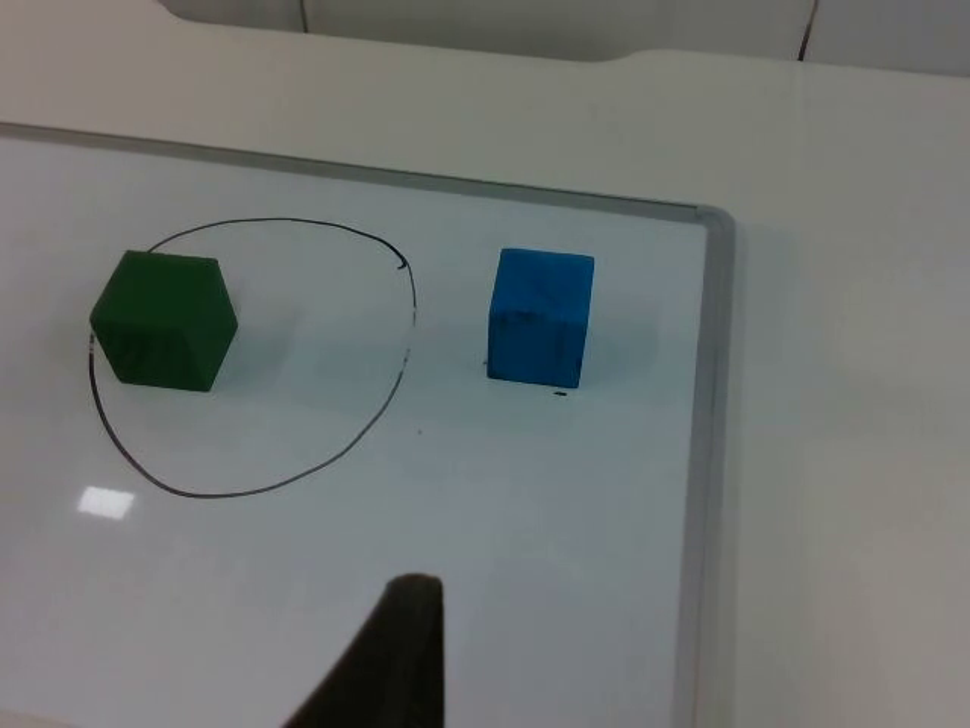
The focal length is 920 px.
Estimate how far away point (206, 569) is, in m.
0.416
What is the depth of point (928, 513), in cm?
43.8
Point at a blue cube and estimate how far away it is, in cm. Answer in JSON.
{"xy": [543, 288], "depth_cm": 45.8}
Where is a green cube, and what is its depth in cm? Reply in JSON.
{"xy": [162, 319], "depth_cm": 44.8}
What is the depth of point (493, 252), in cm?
55.3
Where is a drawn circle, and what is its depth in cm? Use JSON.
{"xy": [375, 311], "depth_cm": 52.1}
